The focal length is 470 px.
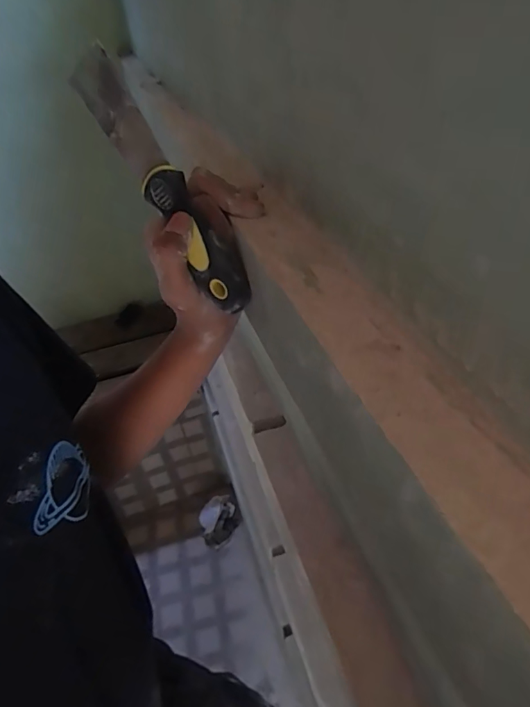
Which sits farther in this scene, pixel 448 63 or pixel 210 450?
pixel 210 450

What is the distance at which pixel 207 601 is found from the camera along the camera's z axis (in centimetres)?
148.0

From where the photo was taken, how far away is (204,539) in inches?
64.62

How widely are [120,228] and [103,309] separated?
0.310m

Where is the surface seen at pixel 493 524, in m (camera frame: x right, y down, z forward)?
(0.070, 0.052, 0.144)

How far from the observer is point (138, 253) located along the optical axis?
5.327 ft

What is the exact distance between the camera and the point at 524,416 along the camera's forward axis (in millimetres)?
159

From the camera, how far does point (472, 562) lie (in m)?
0.138

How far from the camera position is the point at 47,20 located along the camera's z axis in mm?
1225

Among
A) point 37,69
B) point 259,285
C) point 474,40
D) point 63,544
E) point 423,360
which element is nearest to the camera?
point 474,40

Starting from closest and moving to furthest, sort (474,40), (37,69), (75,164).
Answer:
(474,40) < (37,69) < (75,164)

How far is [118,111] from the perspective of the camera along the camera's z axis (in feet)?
1.044

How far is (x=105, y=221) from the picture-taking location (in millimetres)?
1592

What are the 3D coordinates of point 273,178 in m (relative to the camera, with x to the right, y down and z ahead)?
(0.007, -0.137, 0.369)

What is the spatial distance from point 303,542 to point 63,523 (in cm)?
24.9

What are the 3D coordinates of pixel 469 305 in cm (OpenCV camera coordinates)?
(7.7, -1.8, 17.6)

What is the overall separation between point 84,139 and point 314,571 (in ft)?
4.736

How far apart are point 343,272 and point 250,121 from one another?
18.6 cm

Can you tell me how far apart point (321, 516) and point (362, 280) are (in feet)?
0.918

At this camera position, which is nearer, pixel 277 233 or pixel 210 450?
pixel 277 233

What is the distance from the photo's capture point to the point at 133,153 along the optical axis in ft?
1.080

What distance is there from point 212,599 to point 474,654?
4.959 feet

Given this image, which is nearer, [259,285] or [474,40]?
[474,40]
